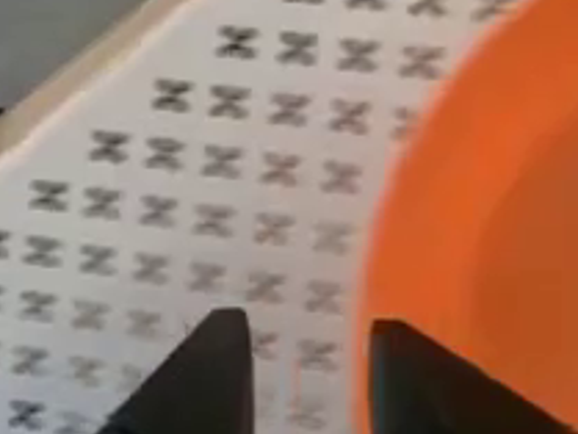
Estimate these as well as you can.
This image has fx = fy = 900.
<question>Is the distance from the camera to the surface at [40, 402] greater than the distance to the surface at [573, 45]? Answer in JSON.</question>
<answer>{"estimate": true}</answer>
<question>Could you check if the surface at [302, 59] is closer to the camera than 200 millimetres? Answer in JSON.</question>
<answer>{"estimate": true}</answer>
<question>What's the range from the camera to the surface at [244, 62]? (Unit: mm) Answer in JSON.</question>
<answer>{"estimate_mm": 167}</answer>
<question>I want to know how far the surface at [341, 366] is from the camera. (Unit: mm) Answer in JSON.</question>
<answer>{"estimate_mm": 170}</answer>
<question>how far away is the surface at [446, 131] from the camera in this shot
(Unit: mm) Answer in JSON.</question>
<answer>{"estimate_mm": 145}</answer>
